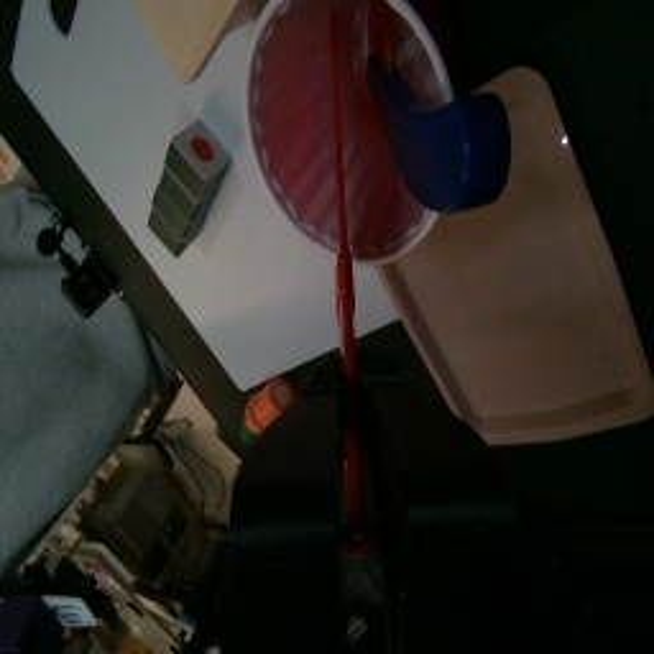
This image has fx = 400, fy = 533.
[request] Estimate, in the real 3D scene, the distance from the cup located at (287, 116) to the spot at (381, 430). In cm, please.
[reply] The distance is about 16.0 cm.
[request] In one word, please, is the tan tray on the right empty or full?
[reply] Empty
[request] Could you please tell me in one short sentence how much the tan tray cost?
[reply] I can't tell the tray's price from this photo.
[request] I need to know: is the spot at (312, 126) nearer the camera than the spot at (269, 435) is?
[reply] nope
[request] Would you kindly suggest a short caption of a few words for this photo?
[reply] Gripper above a cluttered table
